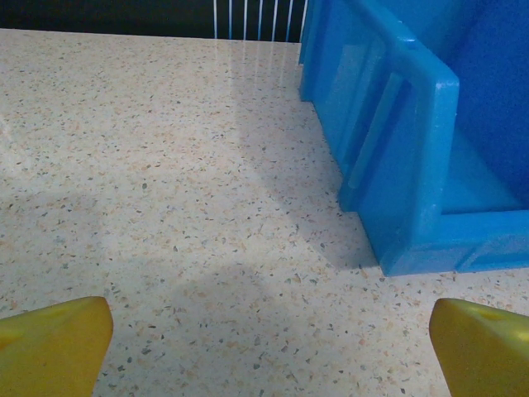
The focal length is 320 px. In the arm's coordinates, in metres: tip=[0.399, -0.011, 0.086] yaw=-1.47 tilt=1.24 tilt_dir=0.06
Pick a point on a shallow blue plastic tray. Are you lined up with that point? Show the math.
Shallow blue plastic tray: at (436, 185)
Spot straight below the gripper: (252, 384)
Offset right in the picture ~ 0.069 m
Offset up in the picture ~ 0.056 m
Picture right, in the arm's axes = (cos(yaw), sin(yaw)) = (cos(-1.47), sin(-1.47)) = (0.101, -0.995)
Picture up, in the arm's axes = (-sin(yaw), cos(yaw)) = (0.995, 0.101)
Move = offset right * picture right + offset up * picture up = 0.069 * (0.101, -0.995) + 0.056 * (0.995, 0.101) = (0.063, -0.063) m
New position = tip + move = (0.399, -0.011) + (0.063, -0.063) = (0.462, -0.074) m
Distance to move = sqrt(0.063**2 + (-0.063)**2) = 0.089 m
Lined up (within 0.02 m)? 0.089 >= 0.02, so no
